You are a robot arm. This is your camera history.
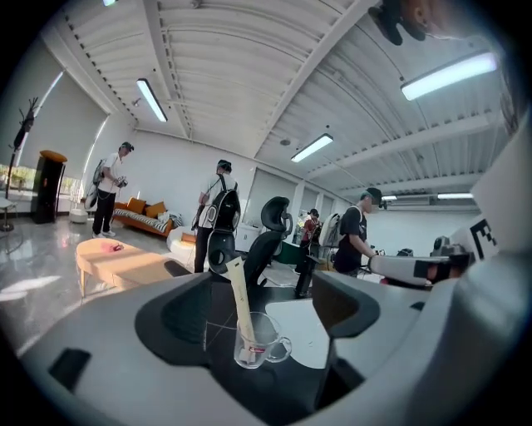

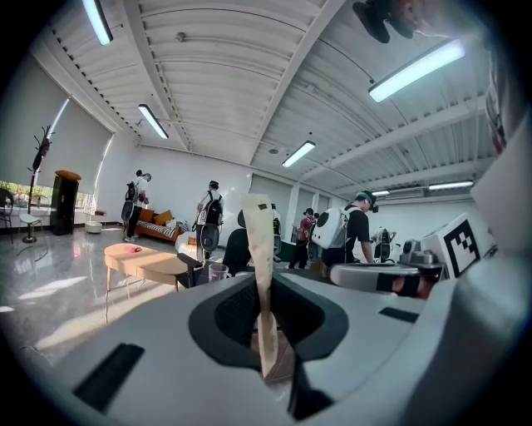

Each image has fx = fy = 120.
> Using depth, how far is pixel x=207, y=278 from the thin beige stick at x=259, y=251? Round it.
60 cm
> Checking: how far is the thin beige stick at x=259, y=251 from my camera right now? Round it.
10 cm
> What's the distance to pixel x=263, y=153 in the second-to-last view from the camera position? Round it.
337 cm
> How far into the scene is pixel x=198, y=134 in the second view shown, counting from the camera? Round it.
268 cm
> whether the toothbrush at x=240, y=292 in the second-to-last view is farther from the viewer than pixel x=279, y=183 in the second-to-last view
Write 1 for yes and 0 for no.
0
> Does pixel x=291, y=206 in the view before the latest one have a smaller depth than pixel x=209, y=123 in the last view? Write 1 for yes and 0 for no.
0
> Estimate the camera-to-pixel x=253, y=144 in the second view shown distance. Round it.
273 cm
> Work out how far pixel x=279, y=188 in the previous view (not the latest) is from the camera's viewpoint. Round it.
405 cm
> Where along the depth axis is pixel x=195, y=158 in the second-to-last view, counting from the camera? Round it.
306 cm
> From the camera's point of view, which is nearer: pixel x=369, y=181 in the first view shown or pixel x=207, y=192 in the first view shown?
pixel x=207, y=192 in the first view shown
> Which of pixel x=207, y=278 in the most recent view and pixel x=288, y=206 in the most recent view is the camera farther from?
pixel x=288, y=206 in the most recent view
